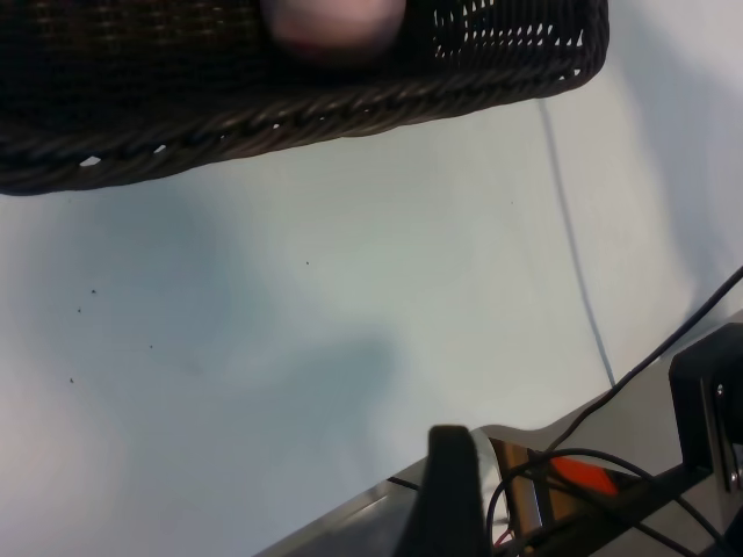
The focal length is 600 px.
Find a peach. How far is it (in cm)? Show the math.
Location: (334, 22)
Edge pixels: (271, 34), (396, 34)
Span in the image = 396 - 271 = 125 px
Actual span ≈ 5.8 cm
Depth = focal length × actual span / span in the image = 600 × 5.8 / 125 = 27.8 cm
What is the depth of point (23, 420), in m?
0.23
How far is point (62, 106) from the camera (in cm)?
22.7
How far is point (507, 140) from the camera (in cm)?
36.3
